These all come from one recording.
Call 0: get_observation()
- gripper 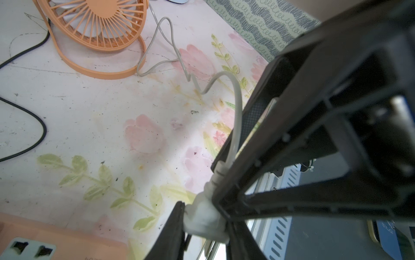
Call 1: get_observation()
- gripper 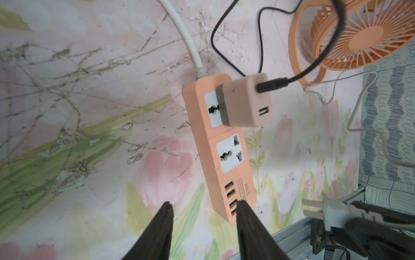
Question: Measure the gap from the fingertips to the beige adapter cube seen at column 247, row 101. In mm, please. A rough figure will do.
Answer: 80 mm.

